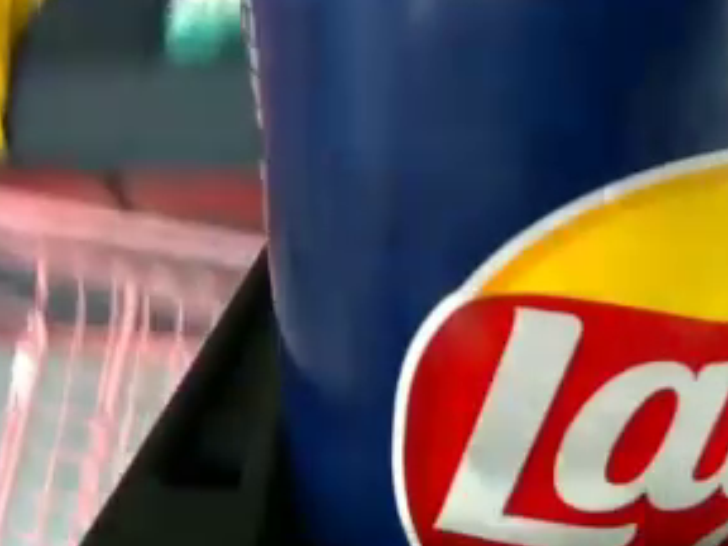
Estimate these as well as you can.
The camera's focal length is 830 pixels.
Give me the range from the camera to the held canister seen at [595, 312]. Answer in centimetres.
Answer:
The held canister seen at [595, 312] sits about 5.0 cm away.
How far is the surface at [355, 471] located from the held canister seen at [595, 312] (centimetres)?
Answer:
Looks like 2.5 cm.
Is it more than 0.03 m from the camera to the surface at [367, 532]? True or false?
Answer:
true
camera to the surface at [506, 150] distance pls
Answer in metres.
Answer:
Approximately 0.048 m.
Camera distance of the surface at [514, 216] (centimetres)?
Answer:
It's 4.9 cm away.
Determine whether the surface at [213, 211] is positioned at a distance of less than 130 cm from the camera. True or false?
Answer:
true
